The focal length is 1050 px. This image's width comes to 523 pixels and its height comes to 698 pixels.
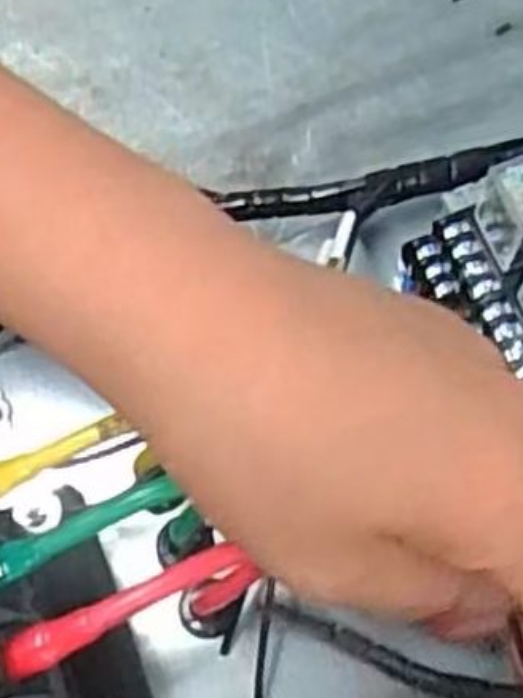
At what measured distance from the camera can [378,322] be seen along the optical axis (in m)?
0.242

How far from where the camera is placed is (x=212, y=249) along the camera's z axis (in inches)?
9.14

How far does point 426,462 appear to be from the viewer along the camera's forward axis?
22.6 centimetres

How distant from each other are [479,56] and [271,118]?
85mm

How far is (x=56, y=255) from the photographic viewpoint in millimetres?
227

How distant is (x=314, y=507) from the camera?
0.755ft

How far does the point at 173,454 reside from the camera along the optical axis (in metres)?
0.238

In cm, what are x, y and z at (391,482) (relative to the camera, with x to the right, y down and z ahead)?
(2.8, 2.8, 22.5)

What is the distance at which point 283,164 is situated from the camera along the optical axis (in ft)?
1.261

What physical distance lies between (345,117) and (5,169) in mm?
184

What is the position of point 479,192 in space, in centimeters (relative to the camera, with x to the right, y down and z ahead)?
(6.9, -5.0, 32.7)

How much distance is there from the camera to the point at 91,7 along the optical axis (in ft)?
1.357

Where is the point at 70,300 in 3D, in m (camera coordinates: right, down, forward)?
(-0.040, -0.011, 0.228)

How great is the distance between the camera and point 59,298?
8.98 inches

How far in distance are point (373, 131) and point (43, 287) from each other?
0.638ft
